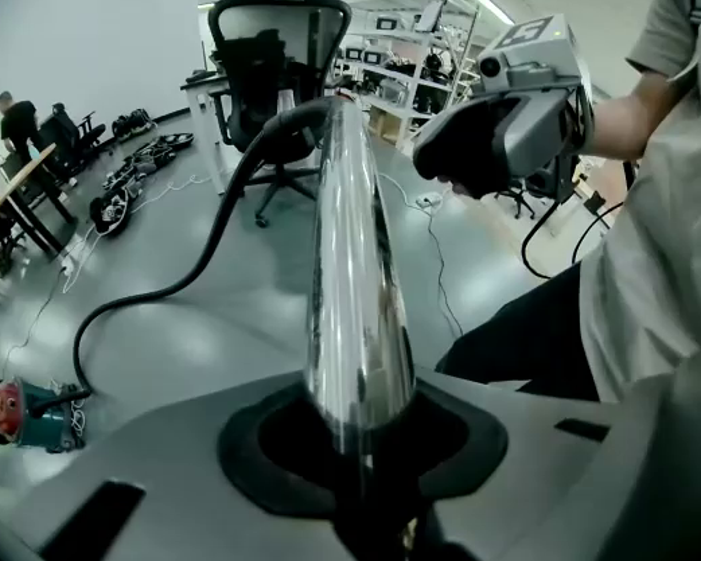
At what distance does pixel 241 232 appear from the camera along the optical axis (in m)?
1.17

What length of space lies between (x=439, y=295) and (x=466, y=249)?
0.50m

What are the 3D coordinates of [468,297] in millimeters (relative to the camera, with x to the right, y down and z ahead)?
(699, 110, 1105)

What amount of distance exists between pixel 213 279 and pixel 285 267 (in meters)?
0.40

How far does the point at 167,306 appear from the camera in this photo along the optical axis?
0.86 metres

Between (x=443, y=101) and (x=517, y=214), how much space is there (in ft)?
5.76

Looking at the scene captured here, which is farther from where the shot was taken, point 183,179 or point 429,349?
point 183,179

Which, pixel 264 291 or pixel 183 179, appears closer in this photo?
pixel 264 291

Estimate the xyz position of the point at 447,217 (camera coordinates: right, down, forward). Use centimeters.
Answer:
(76.5, -49.5, 147.0)

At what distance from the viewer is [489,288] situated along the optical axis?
1.16 metres

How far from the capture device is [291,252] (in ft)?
3.71

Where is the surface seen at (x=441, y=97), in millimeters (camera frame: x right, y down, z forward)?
(1073, -2148, 1747)

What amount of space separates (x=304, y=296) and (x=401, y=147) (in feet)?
6.94

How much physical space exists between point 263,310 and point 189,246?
687 mm

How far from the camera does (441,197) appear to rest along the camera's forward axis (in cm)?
156.3

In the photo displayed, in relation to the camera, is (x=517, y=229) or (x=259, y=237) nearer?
(x=259, y=237)

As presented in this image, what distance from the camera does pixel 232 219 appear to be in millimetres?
1206

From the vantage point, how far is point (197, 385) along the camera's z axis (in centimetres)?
71.9

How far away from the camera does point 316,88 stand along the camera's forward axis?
703 millimetres

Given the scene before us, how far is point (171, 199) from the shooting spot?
126.0 centimetres

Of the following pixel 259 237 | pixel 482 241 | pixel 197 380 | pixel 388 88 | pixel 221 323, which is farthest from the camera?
pixel 388 88

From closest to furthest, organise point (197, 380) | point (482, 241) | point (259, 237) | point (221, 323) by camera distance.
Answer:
point (197, 380) < point (221, 323) < point (259, 237) < point (482, 241)

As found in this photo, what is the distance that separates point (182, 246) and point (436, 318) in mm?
1552
